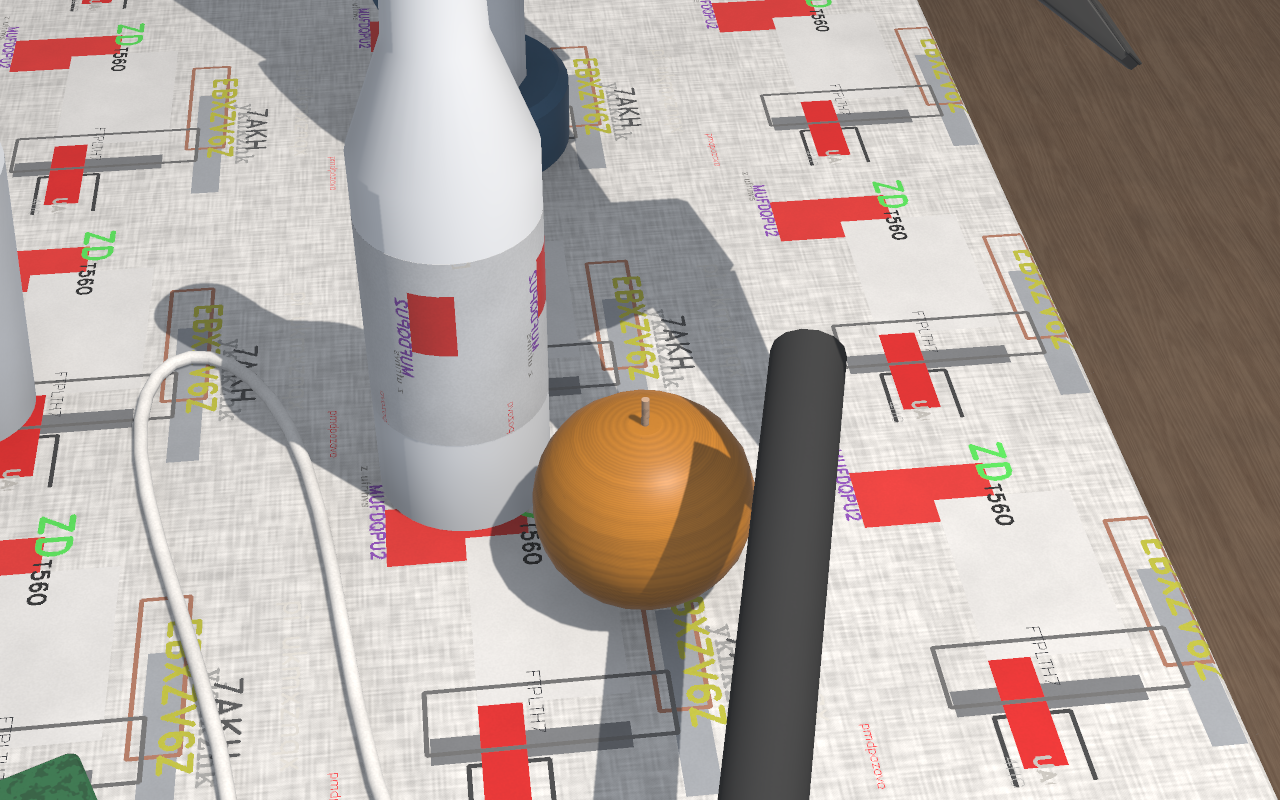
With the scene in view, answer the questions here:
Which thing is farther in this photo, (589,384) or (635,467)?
(589,384)

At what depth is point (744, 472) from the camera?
0.599m

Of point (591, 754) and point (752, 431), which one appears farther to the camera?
point (752, 431)

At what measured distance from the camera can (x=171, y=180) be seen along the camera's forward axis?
0.797 metres

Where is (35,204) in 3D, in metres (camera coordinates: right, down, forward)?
(-0.250, -0.081, 0.784)

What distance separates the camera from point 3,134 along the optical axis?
32.35 inches

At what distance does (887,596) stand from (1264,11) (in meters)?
2.095

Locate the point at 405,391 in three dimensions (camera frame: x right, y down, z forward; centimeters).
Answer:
(-7.5, -0.3, 60.9)

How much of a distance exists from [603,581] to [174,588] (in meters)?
0.144

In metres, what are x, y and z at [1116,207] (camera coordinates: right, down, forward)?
(0.546, -0.221, 2.169)

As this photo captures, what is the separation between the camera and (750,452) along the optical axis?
2.221 ft

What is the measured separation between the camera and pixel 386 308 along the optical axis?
0.589m

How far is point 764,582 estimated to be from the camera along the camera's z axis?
0.483m

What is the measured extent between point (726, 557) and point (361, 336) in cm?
19.9

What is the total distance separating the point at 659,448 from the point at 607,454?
0.016m

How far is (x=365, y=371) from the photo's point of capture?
2.322ft

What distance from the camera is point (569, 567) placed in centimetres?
59.4

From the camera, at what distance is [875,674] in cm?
60.1

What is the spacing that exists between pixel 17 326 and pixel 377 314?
149 millimetres

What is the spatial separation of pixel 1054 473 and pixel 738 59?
291 mm

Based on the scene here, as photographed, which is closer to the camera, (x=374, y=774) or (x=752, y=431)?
(x=374, y=774)
